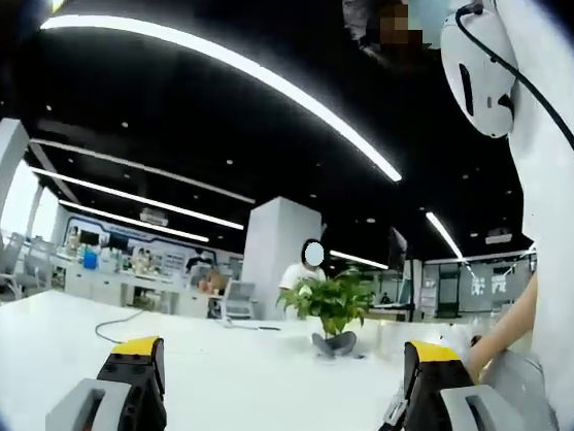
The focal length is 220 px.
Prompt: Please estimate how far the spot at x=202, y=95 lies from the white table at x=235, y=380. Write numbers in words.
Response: Two hundred twenty-seven centimetres

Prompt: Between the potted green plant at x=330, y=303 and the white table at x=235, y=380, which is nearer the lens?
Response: The white table

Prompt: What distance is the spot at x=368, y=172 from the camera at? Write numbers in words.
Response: Two hundred eighty centimetres

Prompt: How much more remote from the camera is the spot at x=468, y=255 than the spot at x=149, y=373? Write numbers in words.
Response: Four hundred thirty-three centimetres

